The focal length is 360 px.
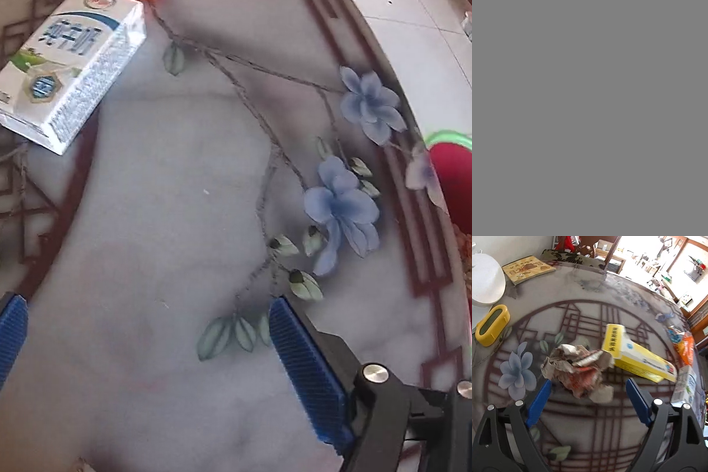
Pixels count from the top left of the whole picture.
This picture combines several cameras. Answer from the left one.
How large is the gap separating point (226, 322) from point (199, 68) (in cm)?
16.8

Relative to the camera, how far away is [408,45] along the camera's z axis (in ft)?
4.358

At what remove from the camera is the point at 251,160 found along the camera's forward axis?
22.1cm

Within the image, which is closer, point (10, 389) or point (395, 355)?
point (10, 389)

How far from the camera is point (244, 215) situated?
0.696ft

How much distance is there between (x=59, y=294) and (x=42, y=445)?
9.4cm

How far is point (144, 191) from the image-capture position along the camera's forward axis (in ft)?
0.675

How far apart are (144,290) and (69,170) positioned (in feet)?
0.283

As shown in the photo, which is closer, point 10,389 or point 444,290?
point 10,389

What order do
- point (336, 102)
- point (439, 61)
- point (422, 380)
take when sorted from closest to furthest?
point (422, 380)
point (336, 102)
point (439, 61)

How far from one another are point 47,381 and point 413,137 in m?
0.297

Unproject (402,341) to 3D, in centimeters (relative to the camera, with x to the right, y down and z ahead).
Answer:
(11.1, 6.8, 21.1)

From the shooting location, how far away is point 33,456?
0.159m

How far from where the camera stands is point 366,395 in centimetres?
7.8

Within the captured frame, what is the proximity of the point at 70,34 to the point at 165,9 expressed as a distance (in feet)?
0.313

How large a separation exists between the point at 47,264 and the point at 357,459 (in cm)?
18.6

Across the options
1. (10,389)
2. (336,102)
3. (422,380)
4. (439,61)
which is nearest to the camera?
(10,389)

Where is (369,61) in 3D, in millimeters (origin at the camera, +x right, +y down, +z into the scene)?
(117, -136, 260)

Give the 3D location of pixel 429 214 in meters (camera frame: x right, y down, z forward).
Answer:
(0.143, -0.012, 0.235)

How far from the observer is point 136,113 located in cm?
21.6

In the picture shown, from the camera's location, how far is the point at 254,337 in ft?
0.647

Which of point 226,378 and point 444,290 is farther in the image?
point 444,290

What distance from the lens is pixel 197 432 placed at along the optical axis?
180mm
